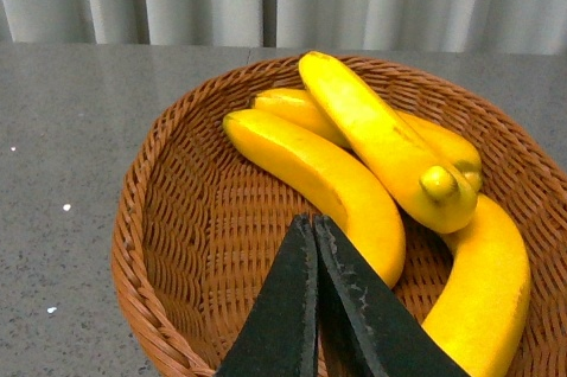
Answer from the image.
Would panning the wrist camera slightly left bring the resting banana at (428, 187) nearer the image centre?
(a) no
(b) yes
(a) no
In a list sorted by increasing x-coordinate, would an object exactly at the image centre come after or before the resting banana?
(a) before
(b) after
(a) before
